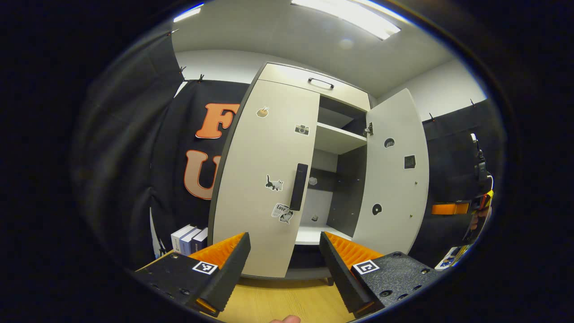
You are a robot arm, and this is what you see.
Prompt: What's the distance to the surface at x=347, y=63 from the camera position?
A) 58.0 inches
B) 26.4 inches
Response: A

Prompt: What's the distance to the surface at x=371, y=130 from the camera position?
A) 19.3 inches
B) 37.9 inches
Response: A

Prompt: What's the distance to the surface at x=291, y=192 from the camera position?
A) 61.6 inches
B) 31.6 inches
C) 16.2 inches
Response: C

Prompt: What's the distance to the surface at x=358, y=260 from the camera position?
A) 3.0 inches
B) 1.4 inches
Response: A

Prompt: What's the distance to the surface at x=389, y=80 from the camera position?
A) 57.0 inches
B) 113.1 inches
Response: A

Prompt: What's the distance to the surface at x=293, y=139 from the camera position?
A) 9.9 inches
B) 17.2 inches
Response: B

